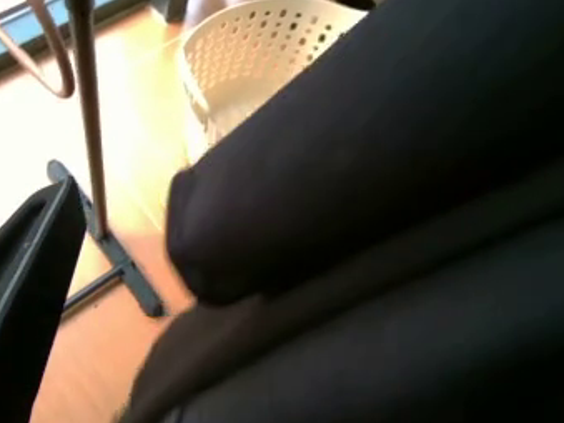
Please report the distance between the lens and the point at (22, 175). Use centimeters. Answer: About 110.8cm.
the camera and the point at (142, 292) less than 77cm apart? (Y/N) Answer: N
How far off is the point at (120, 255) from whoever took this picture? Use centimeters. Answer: Close to 108.8cm.
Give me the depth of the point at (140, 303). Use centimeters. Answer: Roughly 107.8cm.
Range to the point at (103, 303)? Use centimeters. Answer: Depth: 107.3cm.
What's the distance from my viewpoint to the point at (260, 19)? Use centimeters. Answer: The depth is 112.4cm.
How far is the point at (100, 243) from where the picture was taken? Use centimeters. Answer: It's roughly 109.0cm from the lens.
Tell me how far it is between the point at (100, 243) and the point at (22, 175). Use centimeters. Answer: They're about 22.8cm apart.
